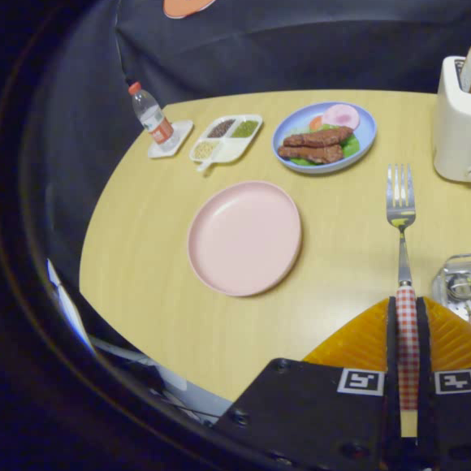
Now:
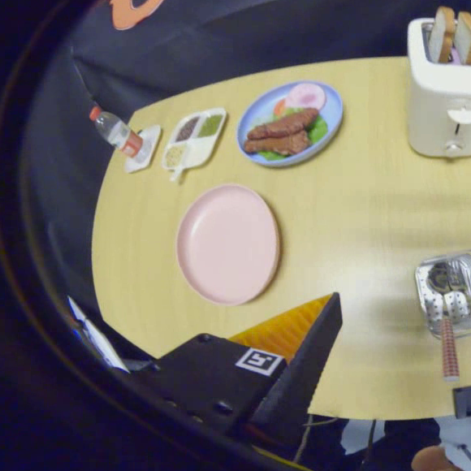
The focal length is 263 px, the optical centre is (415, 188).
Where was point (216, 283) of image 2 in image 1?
[223, 273]
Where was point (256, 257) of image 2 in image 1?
[273, 253]
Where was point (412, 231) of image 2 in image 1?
[431, 245]
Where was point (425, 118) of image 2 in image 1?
[452, 143]
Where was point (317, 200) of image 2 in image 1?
[343, 208]
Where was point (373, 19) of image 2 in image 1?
[407, 54]
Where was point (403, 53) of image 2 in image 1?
[434, 87]
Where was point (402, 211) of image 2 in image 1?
[423, 226]
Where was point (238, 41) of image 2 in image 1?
[281, 57]
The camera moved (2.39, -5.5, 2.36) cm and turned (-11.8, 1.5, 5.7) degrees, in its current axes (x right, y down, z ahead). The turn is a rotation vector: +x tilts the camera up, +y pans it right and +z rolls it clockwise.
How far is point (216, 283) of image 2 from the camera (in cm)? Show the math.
Same point in image 1: (223, 273)
Lens distortion: too large to triangulate
Depth ≈ 28.5 cm
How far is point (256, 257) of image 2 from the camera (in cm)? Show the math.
Same point in image 1: (273, 253)
Lens distortion: too large to triangulate
Depth ≈ 31.6 cm
